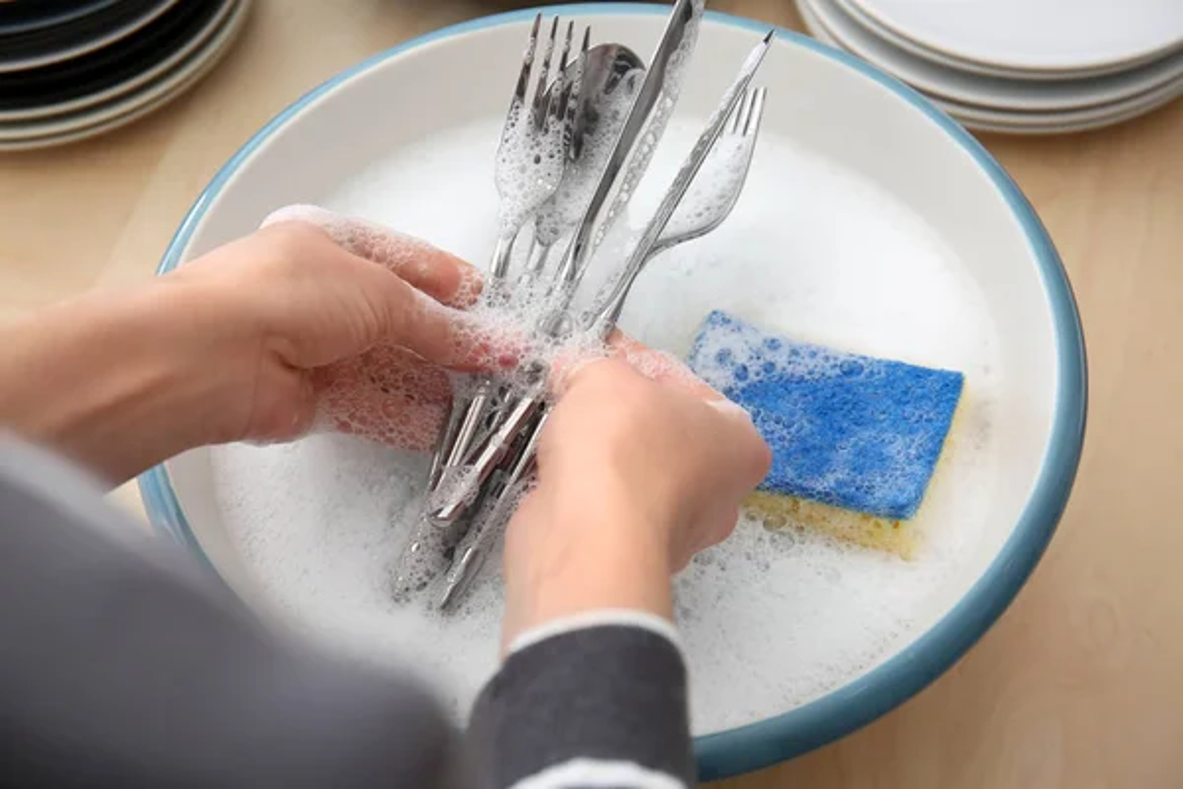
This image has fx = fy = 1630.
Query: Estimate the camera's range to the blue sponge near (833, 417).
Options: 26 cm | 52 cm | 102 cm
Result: 52 cm
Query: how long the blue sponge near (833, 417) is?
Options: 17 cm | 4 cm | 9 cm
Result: 9 cm
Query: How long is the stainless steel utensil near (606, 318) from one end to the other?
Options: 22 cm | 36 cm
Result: 22 cm
